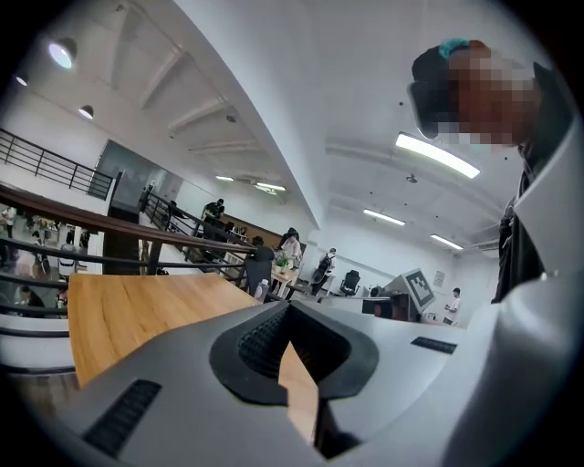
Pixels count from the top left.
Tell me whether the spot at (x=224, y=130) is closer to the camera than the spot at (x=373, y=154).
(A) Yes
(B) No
(B) No
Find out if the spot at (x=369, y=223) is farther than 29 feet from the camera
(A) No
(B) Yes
(A) No
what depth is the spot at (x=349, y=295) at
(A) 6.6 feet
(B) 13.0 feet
(B) 13.0 feet
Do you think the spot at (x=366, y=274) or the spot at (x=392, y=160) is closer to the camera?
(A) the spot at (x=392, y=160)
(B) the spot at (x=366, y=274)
(A) the spot at (x=392, y=160)
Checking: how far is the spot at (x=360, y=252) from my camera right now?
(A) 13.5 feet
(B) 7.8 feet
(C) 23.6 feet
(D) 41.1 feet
(A) 13.5 feet
